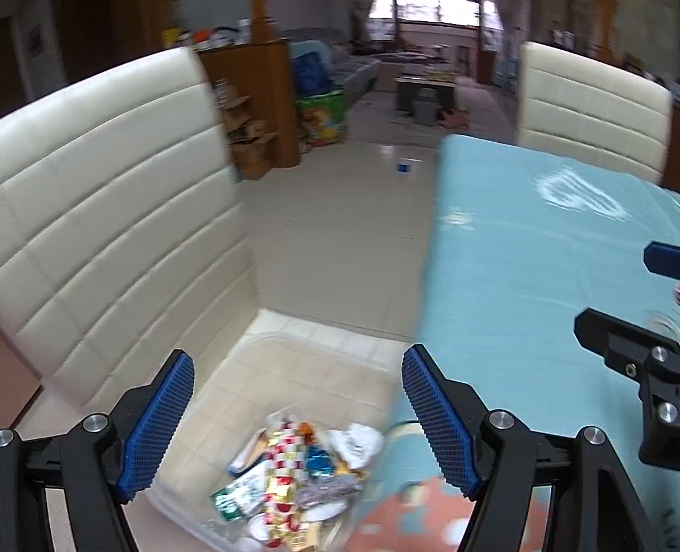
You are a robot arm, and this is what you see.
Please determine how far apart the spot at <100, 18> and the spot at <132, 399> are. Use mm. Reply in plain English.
Measured point to point, the spot at <100, 18> and the spot at <132, 399> are 3617 millimeters apart.
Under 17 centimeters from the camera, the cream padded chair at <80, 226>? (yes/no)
no
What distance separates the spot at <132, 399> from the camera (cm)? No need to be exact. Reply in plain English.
The range from the camera to the spot at <132, 399> is 8 centimeters.
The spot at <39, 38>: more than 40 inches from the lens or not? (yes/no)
yes
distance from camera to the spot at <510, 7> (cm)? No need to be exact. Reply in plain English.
The range from the camera to the spot at <510, 7> is 369 centimeters.
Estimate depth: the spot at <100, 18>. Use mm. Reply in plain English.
Relative to the camera, the spot at <100, 18> sits at a depth of 1949 millimeters.
